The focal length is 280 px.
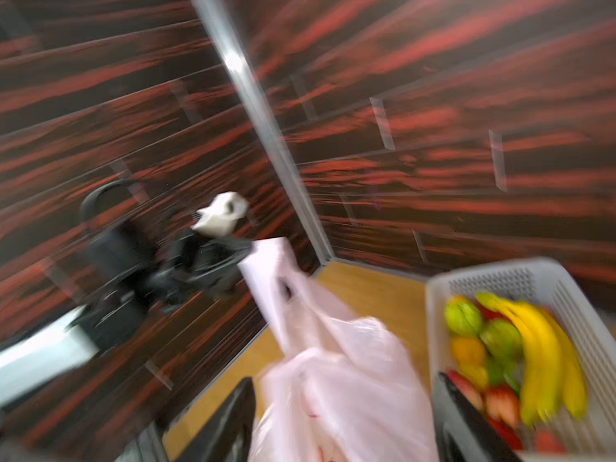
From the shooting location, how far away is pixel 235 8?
76.8 cm

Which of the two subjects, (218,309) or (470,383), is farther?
(218,309)

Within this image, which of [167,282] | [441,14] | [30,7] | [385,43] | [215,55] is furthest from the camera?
[215,55]

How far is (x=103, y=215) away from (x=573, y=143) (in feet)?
3.20

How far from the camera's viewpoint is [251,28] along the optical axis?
762 mm

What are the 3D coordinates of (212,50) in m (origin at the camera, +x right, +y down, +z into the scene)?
(-0.276, -0.502, 0.857)

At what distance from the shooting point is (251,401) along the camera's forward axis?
94 mm

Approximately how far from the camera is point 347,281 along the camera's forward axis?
3.059ft

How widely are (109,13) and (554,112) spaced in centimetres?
96.0

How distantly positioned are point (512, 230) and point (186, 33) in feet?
3.15

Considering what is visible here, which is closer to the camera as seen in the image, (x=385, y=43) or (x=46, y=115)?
(x=385, y=43)

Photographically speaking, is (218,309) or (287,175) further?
(287,175)

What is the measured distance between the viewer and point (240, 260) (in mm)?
370

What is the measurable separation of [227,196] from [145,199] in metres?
0.46

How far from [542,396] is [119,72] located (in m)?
1.08

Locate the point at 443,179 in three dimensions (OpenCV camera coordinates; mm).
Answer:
(299, -107, 573)

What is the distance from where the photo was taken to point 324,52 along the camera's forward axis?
627 millimetres

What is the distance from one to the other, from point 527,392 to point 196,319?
0.84m

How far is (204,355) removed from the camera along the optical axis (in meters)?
0.90

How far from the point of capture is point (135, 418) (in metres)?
0.81

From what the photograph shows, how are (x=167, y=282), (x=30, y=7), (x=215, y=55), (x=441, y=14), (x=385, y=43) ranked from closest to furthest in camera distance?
1. (x=167, y=282)
2. (x=441, y=14)
3. (x=385, y=43)
4. (x=30, y=7)
5. (x=215, y=55)

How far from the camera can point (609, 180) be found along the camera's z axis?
370 millimetres

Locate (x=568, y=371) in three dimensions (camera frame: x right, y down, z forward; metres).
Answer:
(0.411, 0.208, 0.383)
